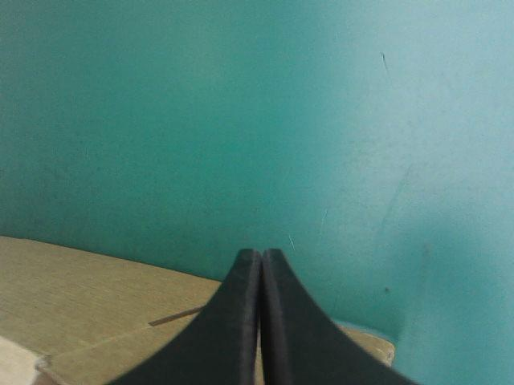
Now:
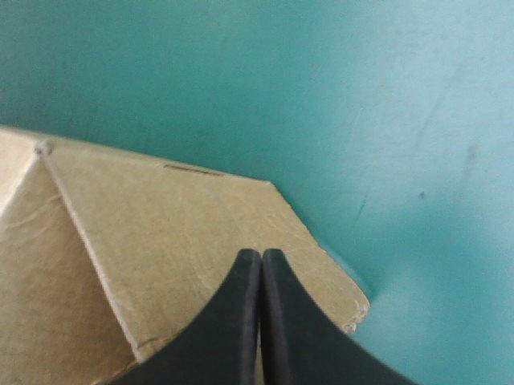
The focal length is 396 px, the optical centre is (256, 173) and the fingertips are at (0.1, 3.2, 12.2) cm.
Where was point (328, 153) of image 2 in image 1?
[301, 251]
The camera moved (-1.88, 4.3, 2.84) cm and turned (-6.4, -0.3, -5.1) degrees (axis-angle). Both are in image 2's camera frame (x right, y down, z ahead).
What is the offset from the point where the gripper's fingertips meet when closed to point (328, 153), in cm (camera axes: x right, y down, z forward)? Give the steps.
Match in image 1: (301, 251)
Lens distortion: small
Without the rotation = (301, 251) rotated by (6.4, 0.3, 5.1) degrees = (297, 210)
Parallax in y = 210 − 153 = 57 px
Pixels from centre = 210 − 173 = 37 px
Depth = (focal length × move down − pixels from centre × move ahead) / parallax = (396 × 4.3 − 37 × 2.84) / 57 = (1702.8 − 105.08) / 57 = 1597.72 / 57 = 28.0 cm
Right of the camera = (x − centre x) × depth / focal length = (328 − 256) × 28.0 / 396 = 5.1 cm
Down from the camera = (y − centre y) × depth / focal length = (153 − 173) × 28.0 / 396 = -1.4 cm
Offset = (right, down, depth) − fingertips = (5.1, -1.4, 28.0) − (0.1, 3.2, 12.2) = (5.0, -4.6, 15.8) cm
If I closed now, would that point be between the fingertips? no
